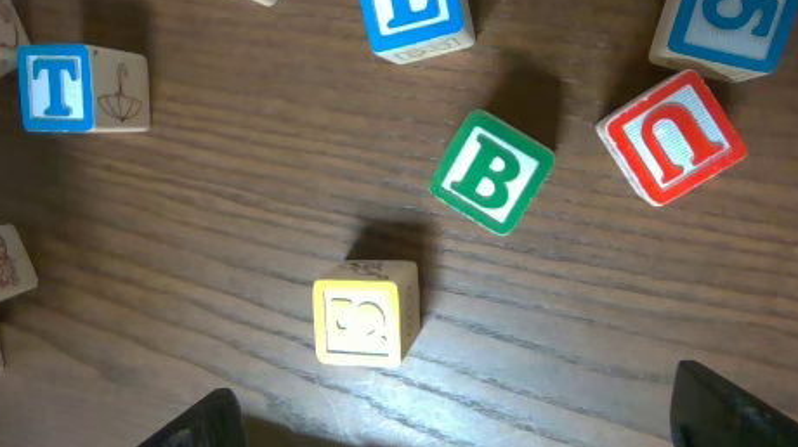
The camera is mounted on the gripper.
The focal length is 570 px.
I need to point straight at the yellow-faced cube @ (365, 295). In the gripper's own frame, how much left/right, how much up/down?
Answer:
left 2.5cm, down 3.1cm
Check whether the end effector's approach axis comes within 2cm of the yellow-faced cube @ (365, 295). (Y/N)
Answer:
N
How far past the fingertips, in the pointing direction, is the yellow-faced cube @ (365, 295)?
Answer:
around 8.7cm
